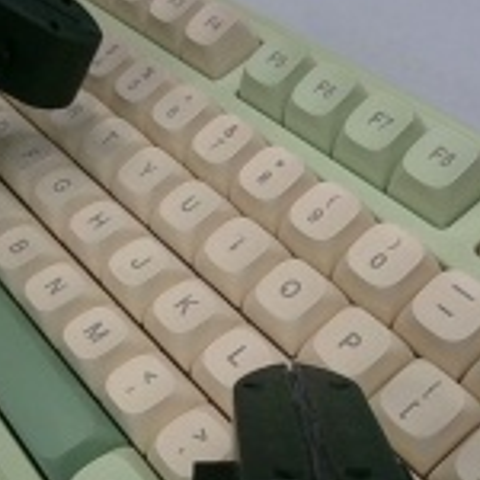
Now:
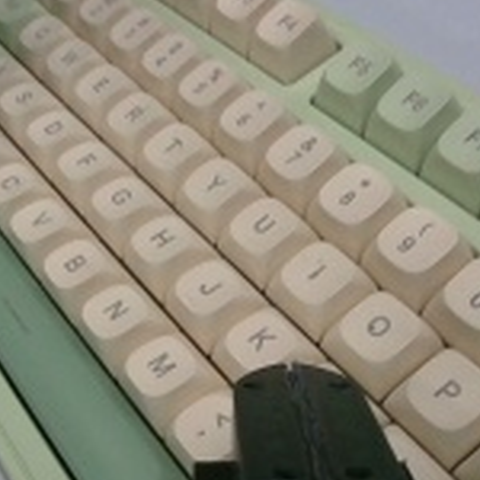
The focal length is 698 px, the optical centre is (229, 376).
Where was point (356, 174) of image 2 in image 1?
[273, 156]
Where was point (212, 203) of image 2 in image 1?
[144, 186]
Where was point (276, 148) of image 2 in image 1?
[201, 135]
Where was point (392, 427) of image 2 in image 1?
hidden
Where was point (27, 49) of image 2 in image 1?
out of view
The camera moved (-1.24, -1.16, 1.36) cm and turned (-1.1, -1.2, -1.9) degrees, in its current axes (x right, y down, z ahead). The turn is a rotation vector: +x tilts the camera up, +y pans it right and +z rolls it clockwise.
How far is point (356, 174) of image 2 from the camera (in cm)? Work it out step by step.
Same point in image 1: (273, 156)
Lens distortion: small
With the camera's turn undone = (273, 156) rotated by (1.1, 1.2, 1.9) degrees = (296, 143)
Shift in x = 296 - 356 = -60 px
Pixels from centre = 296 - 229 = 67 px
Depth = (focal length * move right - pixels from centre * move ahead) / shift = (698 * (-1.24) - 67 * 1.36) / (-60) = (-865.52 - 91.12) / (-60) = -956.64 / (-60) = 15.9 cm
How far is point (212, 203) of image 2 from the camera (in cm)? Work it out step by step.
Same point in image 1: (144, 186)
Lens distortion: small
With the camera's turn undone = (144, 186) rotated by (1.1, 1.2, 1.9) degrees = (165, 169)
Shift in x = 165 - 212 = -47 px
Pixels from centre = 165 - 229 = -64 px
Depth = (focal length * move right - pixels from centre * move ahead) / shift = (698 * (-1.24) - (-64) * 1.36) / (-47) = (-865.52 - (-87.04)) / (-47) = -778.48 / (-47) = 16.6 cm
